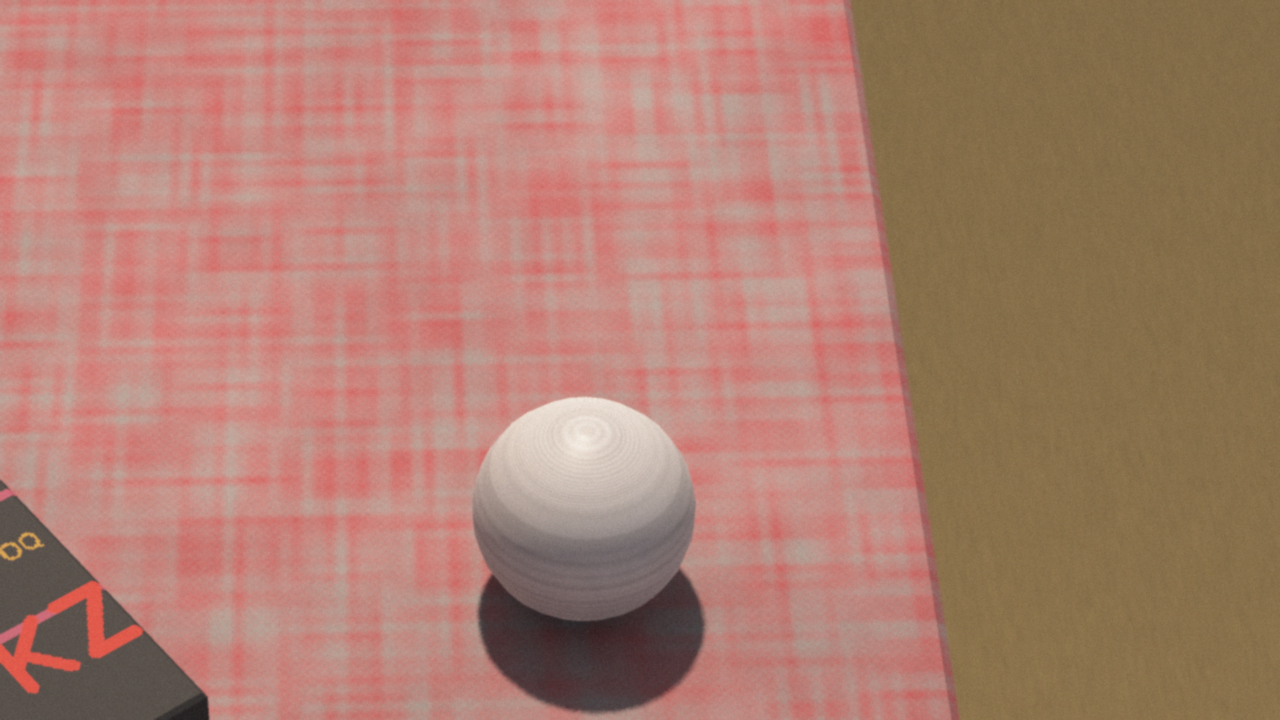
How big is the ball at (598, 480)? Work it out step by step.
True span ~ 4.2 cm
Endpoints: (534, 609), (633, 410)
Span in the image = sqrt((633 - 534)**2 + (609 - 410)**2) = 222 px
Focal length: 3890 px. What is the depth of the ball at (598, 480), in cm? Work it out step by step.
Distance = focal length * true span / span in the image = 3890 * 4.2 / 222 = 73.6 cm
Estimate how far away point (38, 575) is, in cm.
64.8
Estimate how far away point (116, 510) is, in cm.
76.9
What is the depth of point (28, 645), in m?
0.64
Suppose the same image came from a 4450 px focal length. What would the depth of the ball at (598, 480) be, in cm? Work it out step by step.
Distance = focal length * true span / span in the image = 4450 * 4.2 / 222 = 84.2 cm
